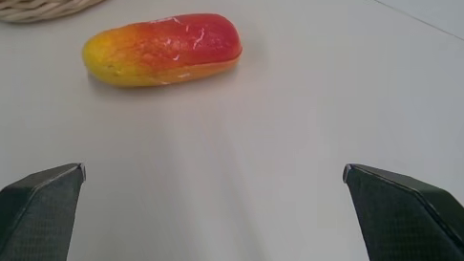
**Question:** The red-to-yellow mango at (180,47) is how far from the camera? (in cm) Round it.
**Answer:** 25

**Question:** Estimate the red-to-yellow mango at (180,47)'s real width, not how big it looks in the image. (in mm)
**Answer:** 43

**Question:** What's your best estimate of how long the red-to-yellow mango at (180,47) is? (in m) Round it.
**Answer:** 0.11

